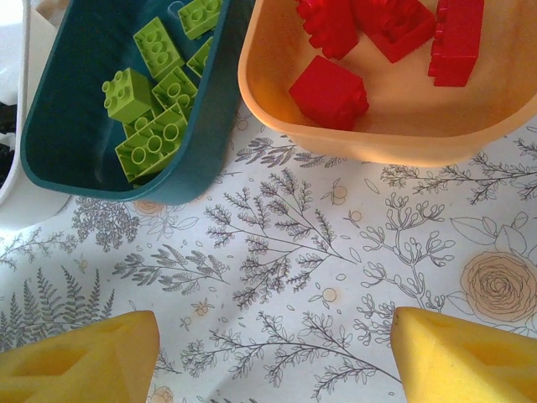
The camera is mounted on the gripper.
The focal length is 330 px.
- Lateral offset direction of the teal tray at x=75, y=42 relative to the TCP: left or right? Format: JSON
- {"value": "left"}
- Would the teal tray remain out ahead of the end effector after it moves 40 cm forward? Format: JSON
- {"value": false}
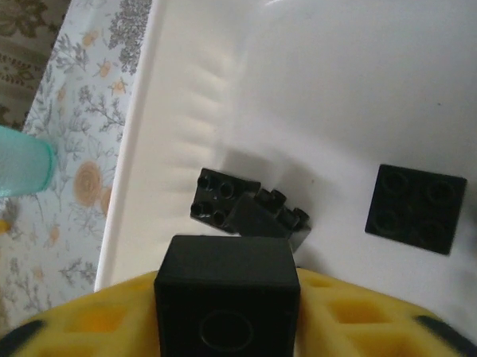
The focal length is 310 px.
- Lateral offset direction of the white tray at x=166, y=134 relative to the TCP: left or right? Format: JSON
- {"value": "left"}
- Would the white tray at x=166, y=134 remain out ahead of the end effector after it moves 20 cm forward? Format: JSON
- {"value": false}
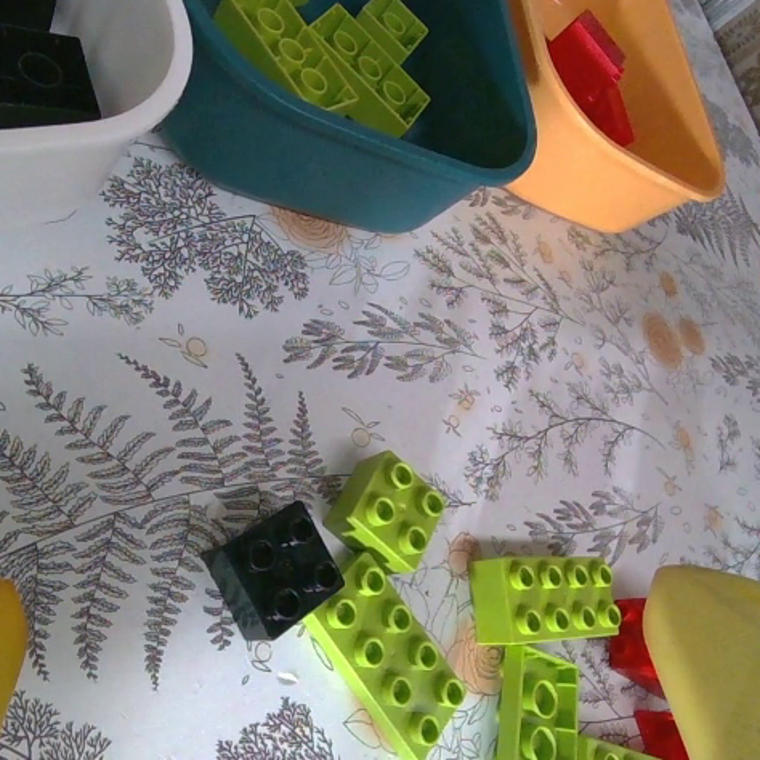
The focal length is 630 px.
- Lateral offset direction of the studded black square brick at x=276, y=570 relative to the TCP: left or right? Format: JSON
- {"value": "left"}
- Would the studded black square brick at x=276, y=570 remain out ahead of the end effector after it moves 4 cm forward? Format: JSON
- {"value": true}
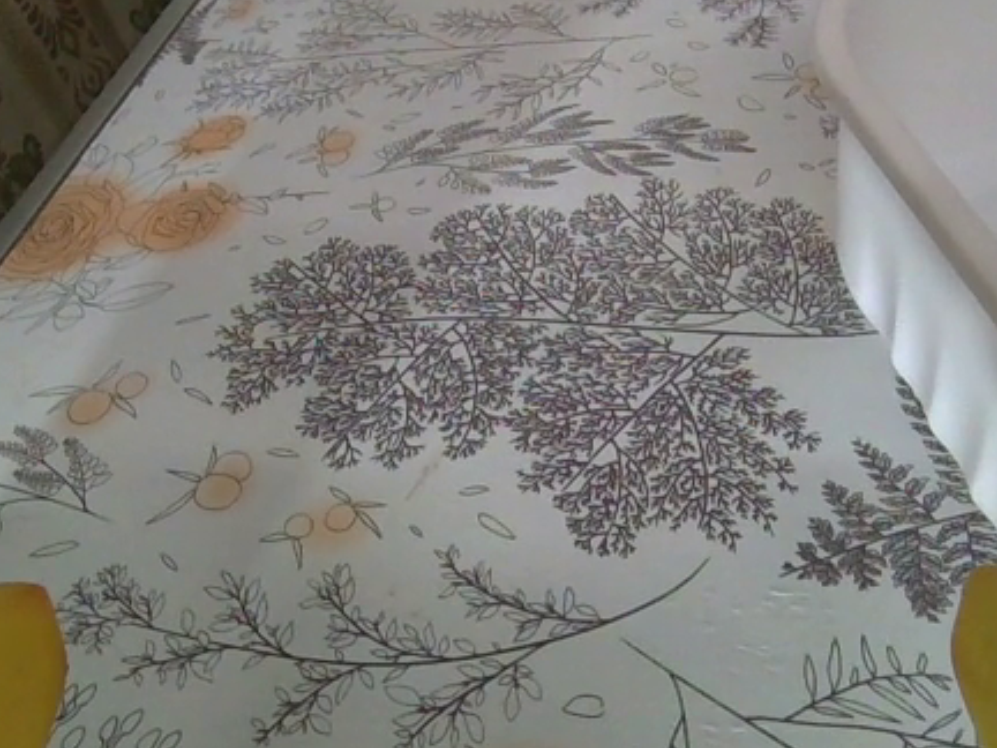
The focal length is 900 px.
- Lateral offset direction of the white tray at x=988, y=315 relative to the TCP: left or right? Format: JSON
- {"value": "right"}
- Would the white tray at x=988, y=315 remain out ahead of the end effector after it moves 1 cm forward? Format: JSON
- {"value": true}
